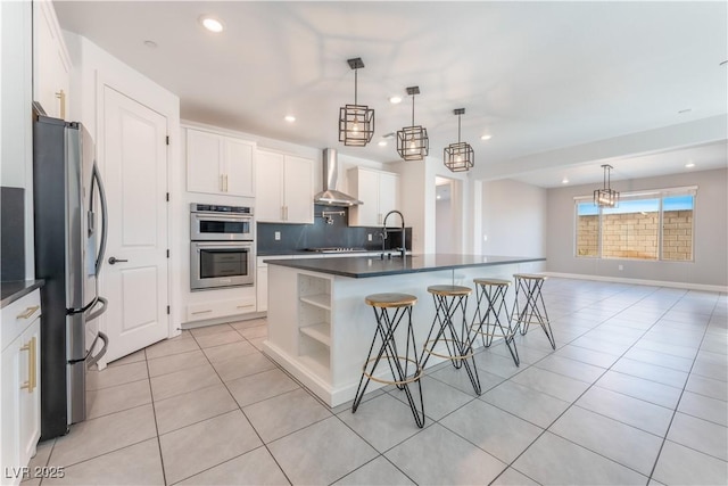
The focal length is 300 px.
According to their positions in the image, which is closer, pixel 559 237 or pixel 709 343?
pixel 709 343

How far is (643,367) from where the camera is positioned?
2549mm

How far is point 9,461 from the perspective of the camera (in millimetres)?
1128

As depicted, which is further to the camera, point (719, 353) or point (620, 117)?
point (620, 117)

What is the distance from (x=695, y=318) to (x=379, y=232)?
15.9ft

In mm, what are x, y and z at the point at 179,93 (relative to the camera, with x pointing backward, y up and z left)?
(-3102, 1555, 1929)

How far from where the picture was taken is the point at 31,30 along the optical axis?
1.69m

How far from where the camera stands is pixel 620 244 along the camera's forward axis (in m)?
7.55

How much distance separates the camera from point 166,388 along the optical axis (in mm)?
2105

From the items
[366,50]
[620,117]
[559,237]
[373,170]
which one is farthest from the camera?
[559,237]

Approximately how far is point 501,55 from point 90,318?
341cm

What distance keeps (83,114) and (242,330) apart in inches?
96.4

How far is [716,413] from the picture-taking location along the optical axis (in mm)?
1863

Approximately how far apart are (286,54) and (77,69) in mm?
1568

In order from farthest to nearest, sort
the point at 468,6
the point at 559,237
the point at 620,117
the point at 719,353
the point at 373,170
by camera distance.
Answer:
the point at 559,237 > the point at 373,170 > the point at 620,117 > the point at 719,353 > the point at 468,6

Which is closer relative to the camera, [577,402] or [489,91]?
[577,402]

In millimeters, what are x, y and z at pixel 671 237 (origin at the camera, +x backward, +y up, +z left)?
(-6832, 131, -7072)

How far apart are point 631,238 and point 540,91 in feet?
21.9

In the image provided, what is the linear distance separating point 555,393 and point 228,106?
412 cm

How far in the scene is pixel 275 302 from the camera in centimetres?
266

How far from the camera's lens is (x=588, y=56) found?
7.98 ft

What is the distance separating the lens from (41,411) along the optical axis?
5.00 feet

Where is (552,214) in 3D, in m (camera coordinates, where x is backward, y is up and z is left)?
(-8.62, 0.82, -5.46)
